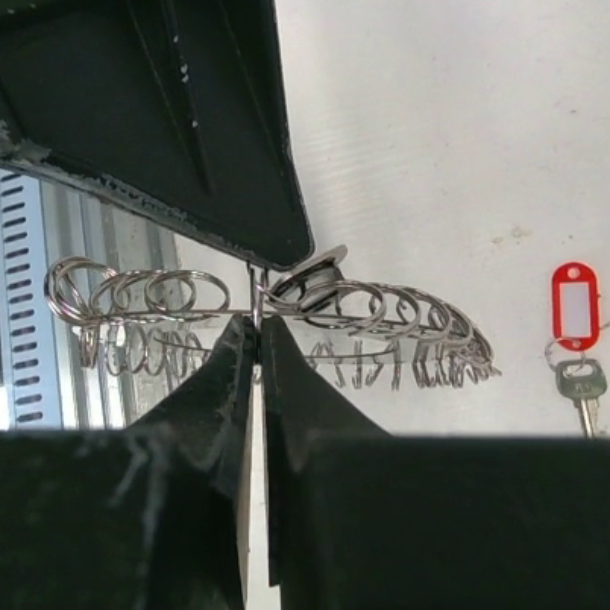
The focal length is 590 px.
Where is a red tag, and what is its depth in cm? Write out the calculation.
Pixel: (574, 279)
Opposite edges: (576, 263), (576, 351)
Size in pixels = 351 - 263 = 88 px
True size ≈ 4.9 cm
Distance from the camera = focal length * true size / size in pixels = 590 * 4.9 / 88 = 32.9 cm
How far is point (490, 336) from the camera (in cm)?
32.9
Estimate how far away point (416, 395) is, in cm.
32.9
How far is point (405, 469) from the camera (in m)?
0.03
